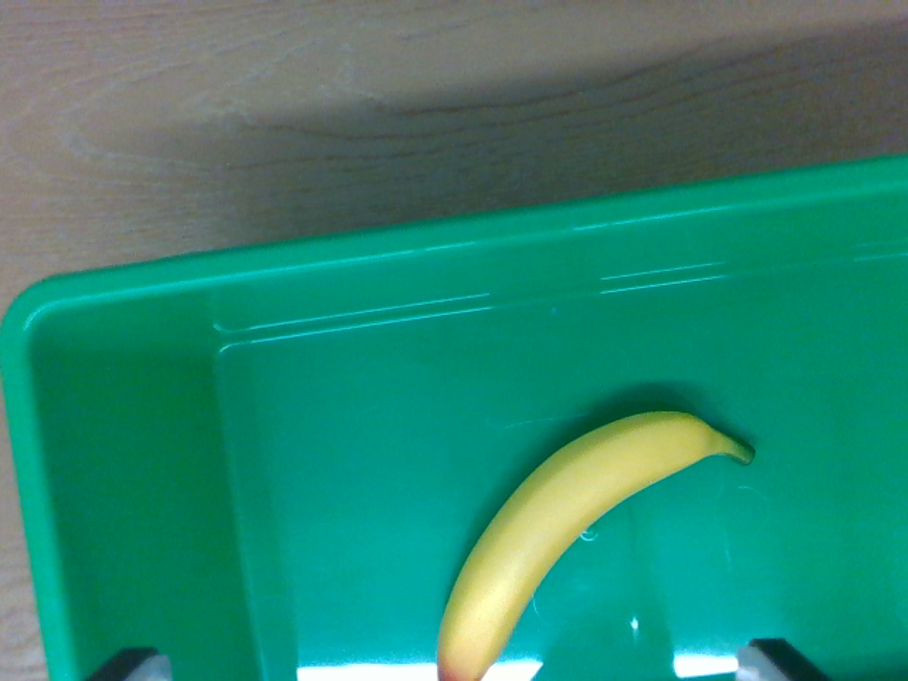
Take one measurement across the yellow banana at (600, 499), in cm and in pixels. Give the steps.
True size: about 15.4 cm
Edges: (441, 627), (699, 420)
Apparent size = sqrt((699 - 441)^2 + (627 - 420)^2) = 331 px
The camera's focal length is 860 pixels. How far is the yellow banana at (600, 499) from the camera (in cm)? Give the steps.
Depth = focal length * true size / apparent size = 860 * 15.4 / 331 = 40.0 cm
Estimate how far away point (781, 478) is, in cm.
41.9
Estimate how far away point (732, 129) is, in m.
0.41
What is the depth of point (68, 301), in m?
0.29
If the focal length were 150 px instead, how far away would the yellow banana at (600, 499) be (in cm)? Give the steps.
Depth = focal length * true size / apparent size = 150 * 15.4 / 331 = 7.0 cm
